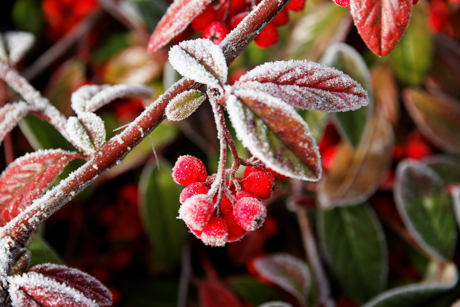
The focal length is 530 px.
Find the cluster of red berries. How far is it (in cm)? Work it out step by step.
Pixel: (230, 206)
Edges: (180, 197), (266, 209)
Size in the image = sqrt((266 - 180)**2 + (209 - 197)**2) = 87 px
Actual size ~ 1.7 cm
Distance from the camera = focal length * actual size / size in the image = 530 * 1.7 / 87 = 10.4 cm
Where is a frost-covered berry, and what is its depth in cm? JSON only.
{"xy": [189, 170], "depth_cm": 10.6}
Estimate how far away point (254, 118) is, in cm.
9.1
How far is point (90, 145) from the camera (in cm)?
10.7
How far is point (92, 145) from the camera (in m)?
0.107
